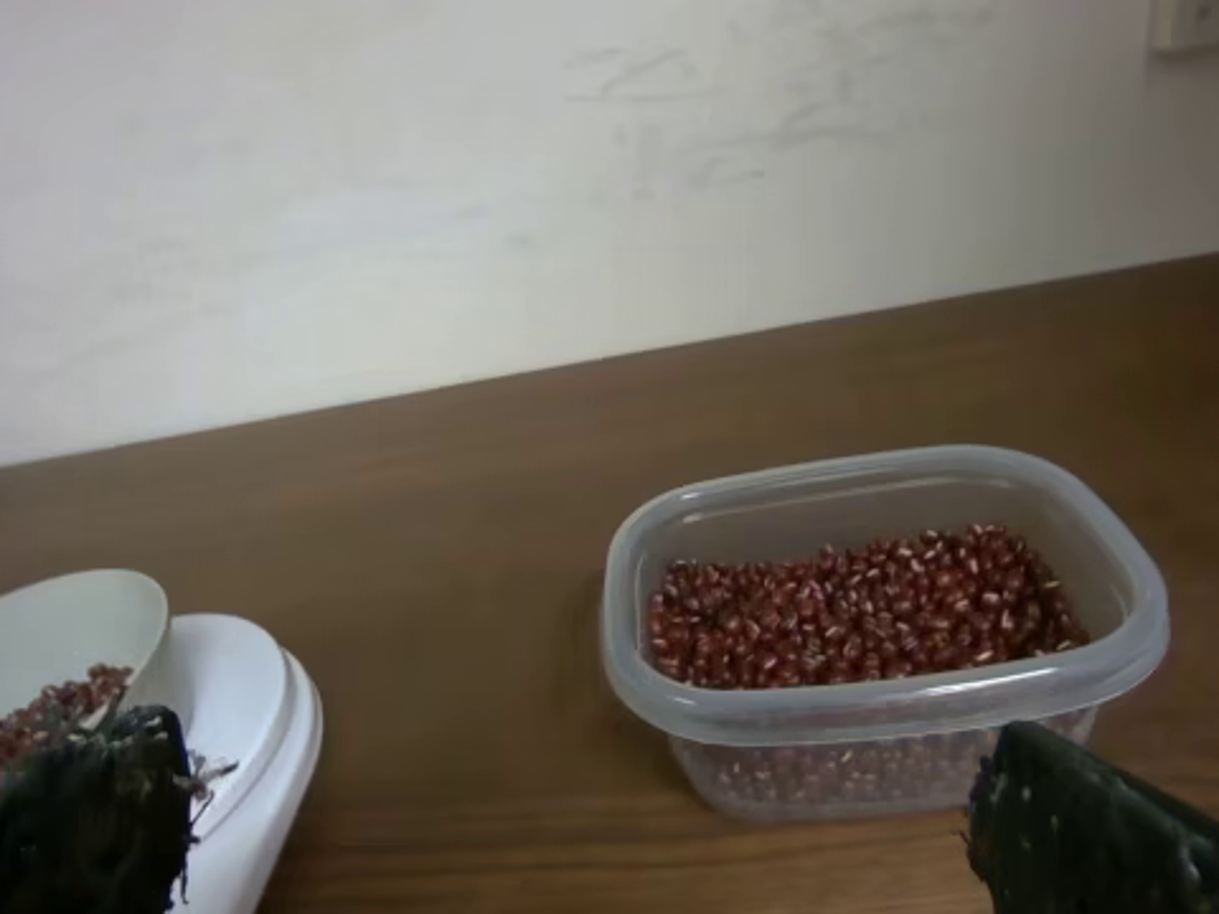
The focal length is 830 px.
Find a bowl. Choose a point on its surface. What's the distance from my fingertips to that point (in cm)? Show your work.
Where the fingertips would meet: pixel (592, 757), depth ≈ 9.5 cm
Bowl: pixel (846, 750), depth ≈ 23.7 cm
Forward = object depth - fingertip depth = 23.7 - 9.5 = 14.2 cm
Right of the fingertips ≈ 7.3 cm
Down from the fingertips ≈ 5.0 cm
Distance = √(forward² + right² + down²) = √(14.2² + 7.3² + 5.0²) = 16.7 cm
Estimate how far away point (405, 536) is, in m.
0.47
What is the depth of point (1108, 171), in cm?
55.5
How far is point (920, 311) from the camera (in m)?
0.59
